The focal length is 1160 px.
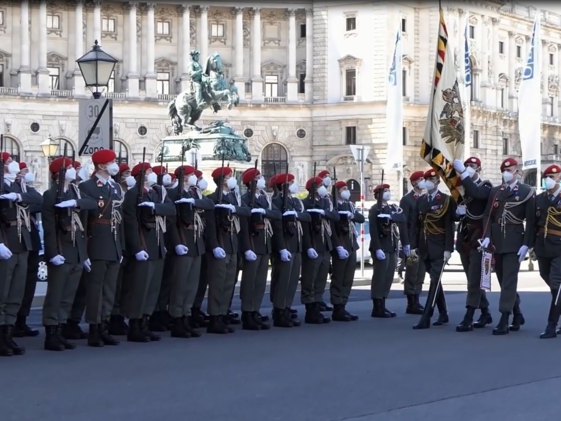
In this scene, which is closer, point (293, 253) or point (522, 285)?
point (293, 253)

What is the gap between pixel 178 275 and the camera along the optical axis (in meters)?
12.3

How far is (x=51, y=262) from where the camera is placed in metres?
10.8

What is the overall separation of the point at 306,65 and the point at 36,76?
54.1 ft

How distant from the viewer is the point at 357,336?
39.9 feet

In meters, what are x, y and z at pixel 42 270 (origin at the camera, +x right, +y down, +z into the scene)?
(-4.16, 1.05, 20.22)

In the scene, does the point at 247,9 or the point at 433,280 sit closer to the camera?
the point at 433,280

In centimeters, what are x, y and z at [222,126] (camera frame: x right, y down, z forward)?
(-183, -264, 3658)

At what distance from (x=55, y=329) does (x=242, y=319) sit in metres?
2.89

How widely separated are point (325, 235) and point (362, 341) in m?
2.64

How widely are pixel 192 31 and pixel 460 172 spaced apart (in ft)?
199

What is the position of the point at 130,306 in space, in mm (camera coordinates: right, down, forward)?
(-1539, 986, 11881)

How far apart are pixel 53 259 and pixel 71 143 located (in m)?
57.3

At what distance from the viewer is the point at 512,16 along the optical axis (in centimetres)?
7948

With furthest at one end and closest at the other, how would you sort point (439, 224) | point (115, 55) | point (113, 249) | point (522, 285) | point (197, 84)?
point (115, 55) → point (197, 84) → point (522, 285) → point (439, 224) → point (113, 249)

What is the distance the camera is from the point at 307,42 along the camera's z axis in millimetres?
71820

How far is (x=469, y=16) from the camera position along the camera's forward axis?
243 feet

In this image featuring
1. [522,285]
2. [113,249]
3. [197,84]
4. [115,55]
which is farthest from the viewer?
[115,55]

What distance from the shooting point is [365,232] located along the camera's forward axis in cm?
2966

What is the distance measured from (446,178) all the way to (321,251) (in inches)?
71.7

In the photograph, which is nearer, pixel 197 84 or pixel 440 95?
pixel 440 95

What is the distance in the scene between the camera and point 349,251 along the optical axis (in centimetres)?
1447

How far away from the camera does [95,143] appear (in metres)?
15.8
